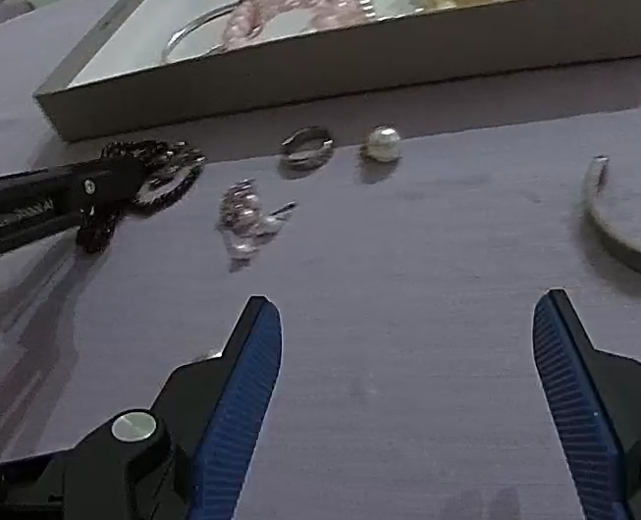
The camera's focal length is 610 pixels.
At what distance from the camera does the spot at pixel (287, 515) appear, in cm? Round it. Roughly 15 centimetres from the viewpoint.
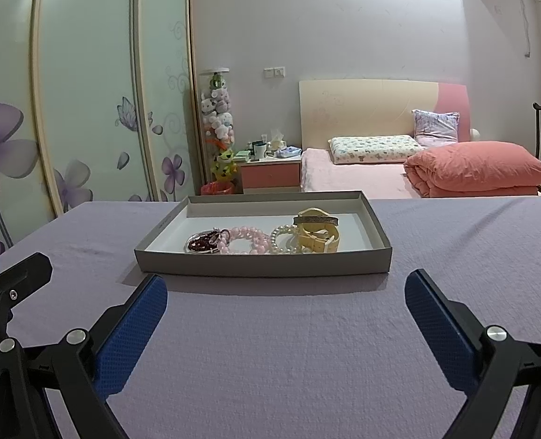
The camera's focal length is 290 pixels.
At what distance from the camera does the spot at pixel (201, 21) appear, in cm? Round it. Roughly 198 centimetres from the viewpoint.
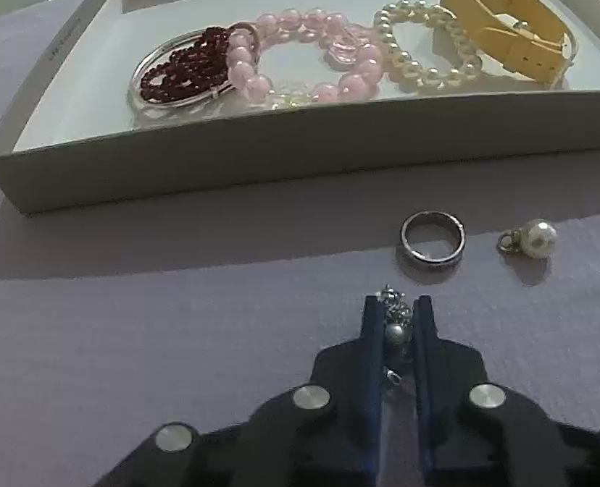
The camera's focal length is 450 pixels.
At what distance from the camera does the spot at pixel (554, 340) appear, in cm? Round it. Roughly 12 centimetres from the viewpoint.
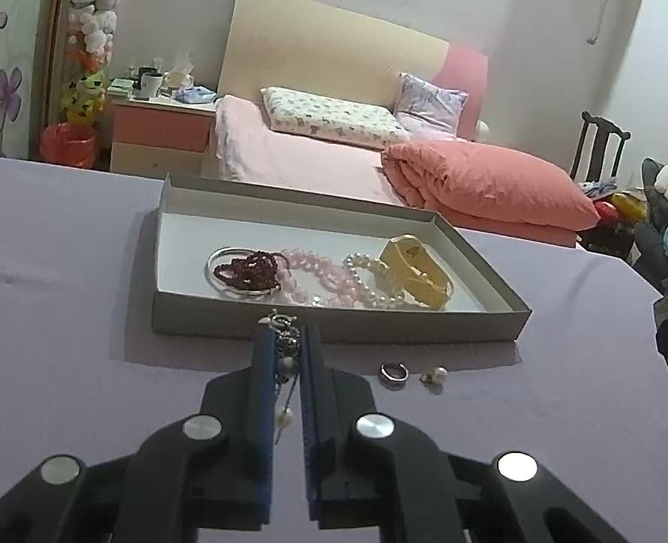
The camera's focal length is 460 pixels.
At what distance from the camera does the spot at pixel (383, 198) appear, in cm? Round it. Roughly 154 centimetres from the viewpoint.
